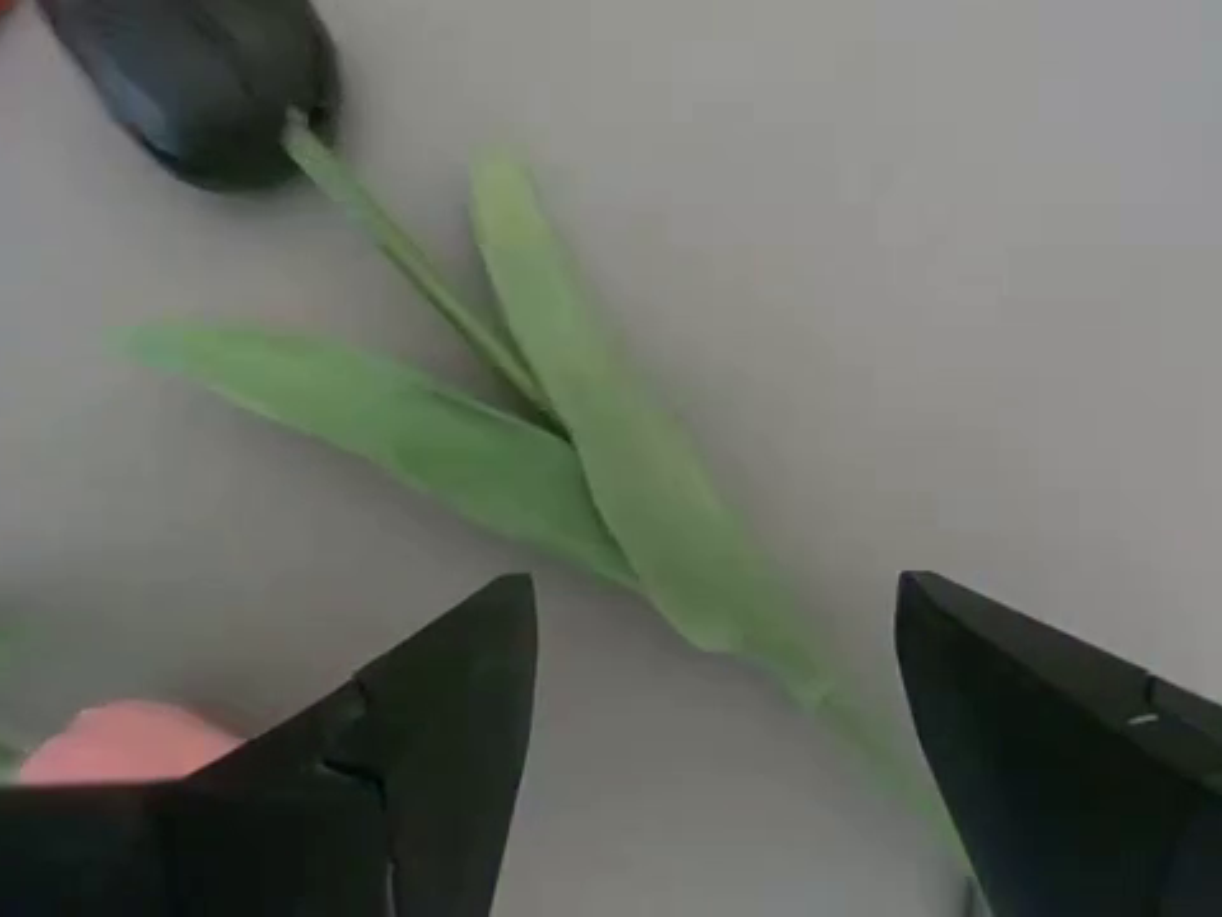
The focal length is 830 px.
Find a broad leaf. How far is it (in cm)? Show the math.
Pixel: (482, 459)
Opposite edges: (196, 324), (600, 519)
Apparent span = sqrt((600 - 196)**2 + (519 - 324)**2) = 449 px
Real span ~ 7.1 cm
Distance from the camera = focal length * real span / apparent span = 830 * 7.1 / 449 = 13.1 cm
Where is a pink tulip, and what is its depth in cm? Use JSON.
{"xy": [136, 739], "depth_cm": 10.9}
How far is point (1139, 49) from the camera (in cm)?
13.0
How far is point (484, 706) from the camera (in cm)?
7.9
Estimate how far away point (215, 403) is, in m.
0.133
